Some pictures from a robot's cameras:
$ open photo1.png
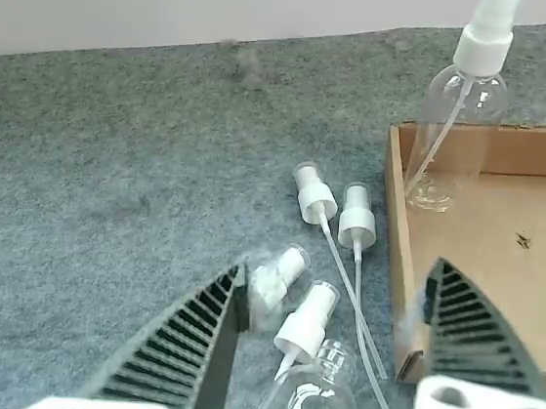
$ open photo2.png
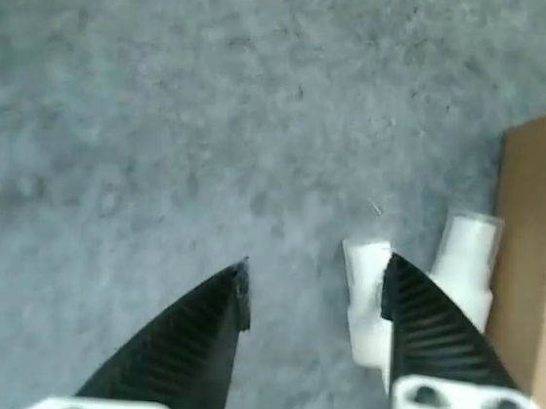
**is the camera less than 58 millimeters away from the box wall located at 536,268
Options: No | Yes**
No

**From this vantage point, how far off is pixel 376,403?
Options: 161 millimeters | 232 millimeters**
161 millimeters

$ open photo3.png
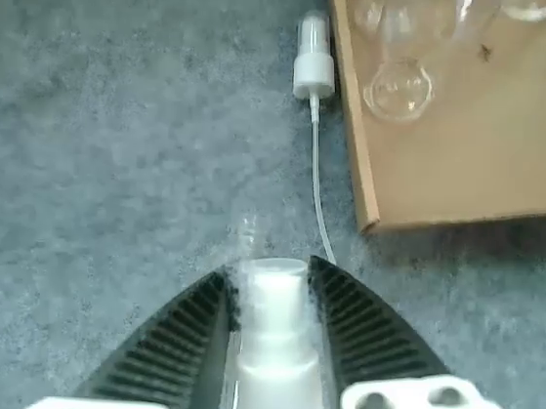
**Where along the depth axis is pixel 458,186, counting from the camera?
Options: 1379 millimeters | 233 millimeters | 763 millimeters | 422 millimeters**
233 millimeters

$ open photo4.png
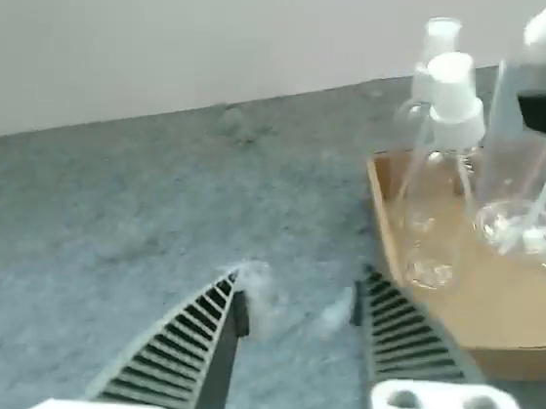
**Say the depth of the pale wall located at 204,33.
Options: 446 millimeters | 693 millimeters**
446 millimeters

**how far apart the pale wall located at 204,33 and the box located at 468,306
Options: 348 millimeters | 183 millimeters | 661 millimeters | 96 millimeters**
348 millimeters

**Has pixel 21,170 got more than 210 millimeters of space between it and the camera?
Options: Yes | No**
Yes

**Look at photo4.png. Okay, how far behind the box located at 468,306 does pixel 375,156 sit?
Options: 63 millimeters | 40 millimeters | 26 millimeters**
63 millimeters

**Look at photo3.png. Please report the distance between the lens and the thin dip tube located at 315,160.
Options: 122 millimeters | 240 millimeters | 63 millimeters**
240 millimeters

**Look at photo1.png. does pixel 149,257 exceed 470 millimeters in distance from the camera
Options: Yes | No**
No

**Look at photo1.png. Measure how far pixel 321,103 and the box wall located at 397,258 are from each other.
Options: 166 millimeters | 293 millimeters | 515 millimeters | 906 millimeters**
166 millimeters

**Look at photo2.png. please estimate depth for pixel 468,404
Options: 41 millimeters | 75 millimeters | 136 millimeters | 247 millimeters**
75 millimeters

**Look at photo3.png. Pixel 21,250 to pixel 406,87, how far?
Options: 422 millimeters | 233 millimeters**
233 millimeters

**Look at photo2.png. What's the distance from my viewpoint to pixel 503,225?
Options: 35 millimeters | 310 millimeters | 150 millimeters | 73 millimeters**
150 millimeters

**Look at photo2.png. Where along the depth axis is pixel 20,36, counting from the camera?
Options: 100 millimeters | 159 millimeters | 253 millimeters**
159 millimeters

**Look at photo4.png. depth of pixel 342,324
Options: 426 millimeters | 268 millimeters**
268 millimeters

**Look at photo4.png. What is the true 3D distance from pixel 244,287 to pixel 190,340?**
29 millimeters

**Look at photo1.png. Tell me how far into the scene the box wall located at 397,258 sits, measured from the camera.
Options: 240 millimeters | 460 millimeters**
240 millimeters

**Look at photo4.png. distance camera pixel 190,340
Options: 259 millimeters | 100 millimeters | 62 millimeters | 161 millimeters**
100 millimeters

